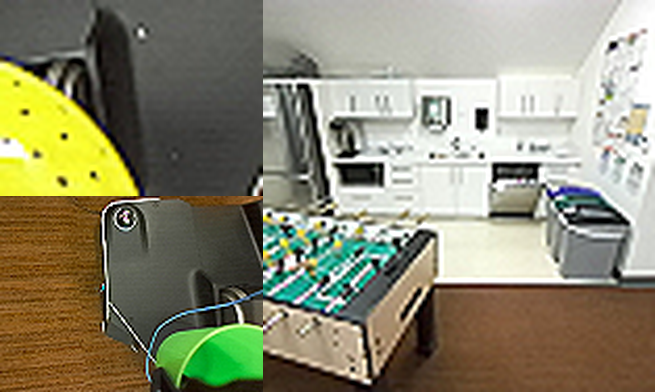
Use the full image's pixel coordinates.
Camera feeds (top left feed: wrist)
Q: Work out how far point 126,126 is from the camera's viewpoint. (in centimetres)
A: 44.9
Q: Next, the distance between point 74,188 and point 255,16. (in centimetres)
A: 32.3
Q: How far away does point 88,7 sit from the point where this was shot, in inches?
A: 20.4
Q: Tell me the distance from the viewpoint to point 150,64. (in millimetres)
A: 455
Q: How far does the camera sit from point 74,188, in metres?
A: 0.154
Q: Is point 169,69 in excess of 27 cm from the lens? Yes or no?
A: yes
